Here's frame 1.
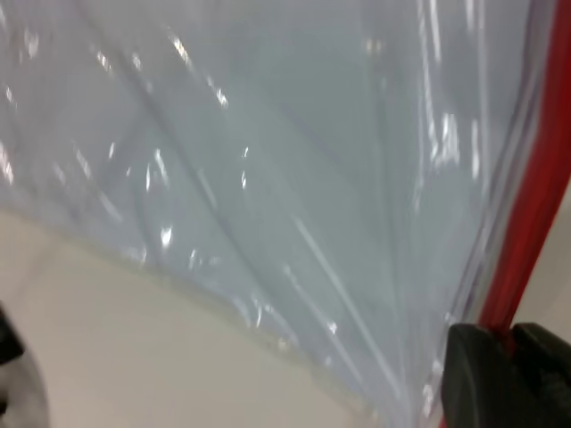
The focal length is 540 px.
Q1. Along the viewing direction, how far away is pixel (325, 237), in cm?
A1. 19.7

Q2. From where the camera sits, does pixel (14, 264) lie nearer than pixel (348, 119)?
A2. Nope.

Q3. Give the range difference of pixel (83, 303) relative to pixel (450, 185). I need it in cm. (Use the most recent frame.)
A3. 6.6

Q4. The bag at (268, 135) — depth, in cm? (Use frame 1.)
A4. 19.4

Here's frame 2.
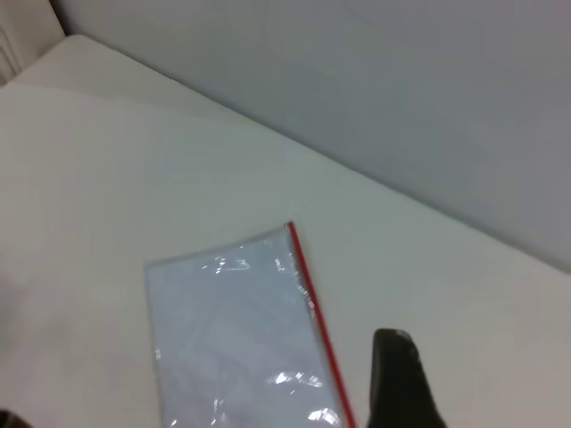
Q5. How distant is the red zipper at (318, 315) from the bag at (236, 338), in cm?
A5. 11.9

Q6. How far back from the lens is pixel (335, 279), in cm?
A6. 79.2

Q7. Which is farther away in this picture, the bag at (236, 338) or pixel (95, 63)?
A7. pixel (95, 63)

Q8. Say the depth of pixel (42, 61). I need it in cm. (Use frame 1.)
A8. 21.6

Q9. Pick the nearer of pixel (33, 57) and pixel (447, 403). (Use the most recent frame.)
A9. pixel (447, 403)

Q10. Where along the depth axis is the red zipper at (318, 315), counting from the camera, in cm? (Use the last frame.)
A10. 76.2

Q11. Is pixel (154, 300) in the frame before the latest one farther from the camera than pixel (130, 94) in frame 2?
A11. Nope.

